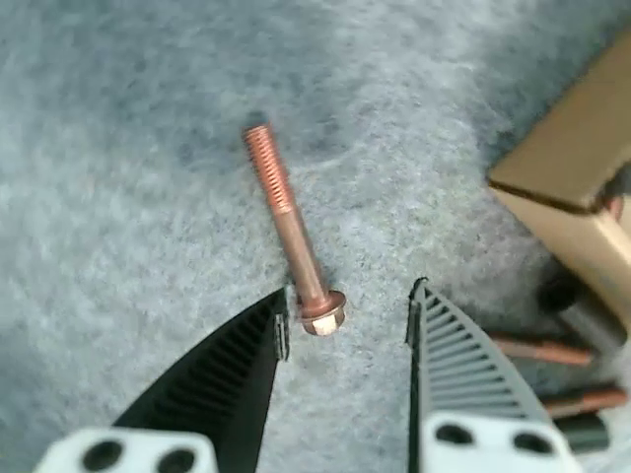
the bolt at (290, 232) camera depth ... 6.4 inches
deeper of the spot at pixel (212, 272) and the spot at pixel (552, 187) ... the spot at pixel (212, 272)
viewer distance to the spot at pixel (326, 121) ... 6.2 inches
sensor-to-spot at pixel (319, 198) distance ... 6.4 inches
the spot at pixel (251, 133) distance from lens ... 6.0 inches
